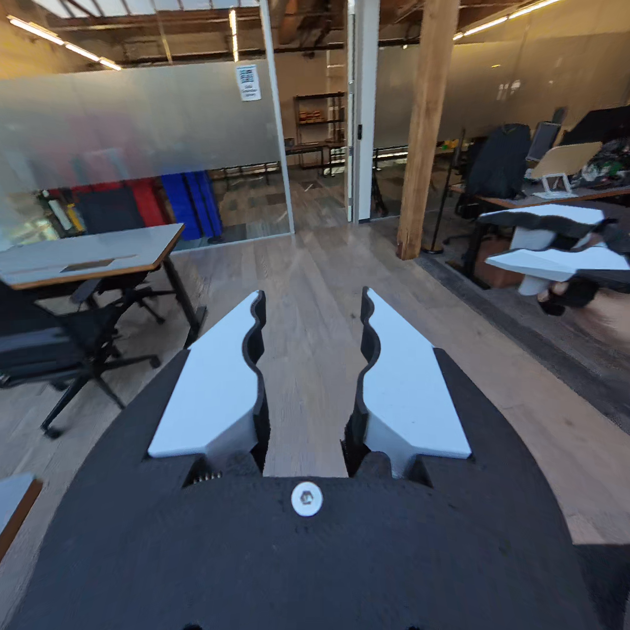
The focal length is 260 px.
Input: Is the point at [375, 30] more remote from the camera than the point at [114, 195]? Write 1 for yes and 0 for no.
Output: 1
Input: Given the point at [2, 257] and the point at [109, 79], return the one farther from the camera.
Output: the point at [109, 79]
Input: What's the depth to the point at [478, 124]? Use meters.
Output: about 3.50 metres
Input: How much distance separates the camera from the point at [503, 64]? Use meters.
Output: about 3.17 metres
